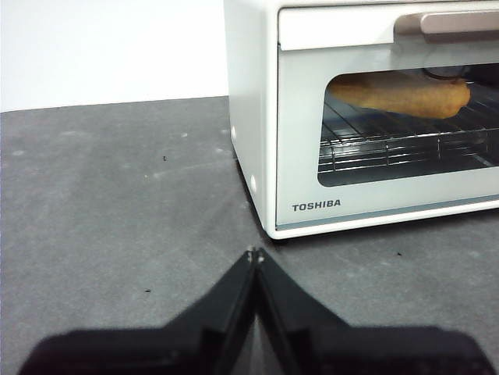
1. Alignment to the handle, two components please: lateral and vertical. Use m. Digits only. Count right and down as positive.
(+0.123, -0.087)
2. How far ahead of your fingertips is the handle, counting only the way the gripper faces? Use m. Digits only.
0.118
